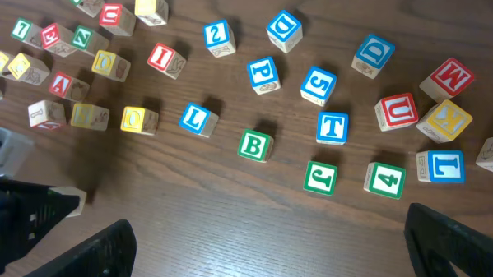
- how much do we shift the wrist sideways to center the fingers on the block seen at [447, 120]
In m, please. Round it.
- right: 0.18 m
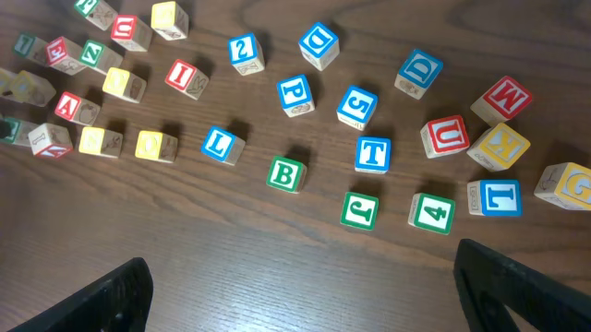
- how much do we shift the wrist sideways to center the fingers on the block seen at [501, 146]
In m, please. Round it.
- right: 0.18 m
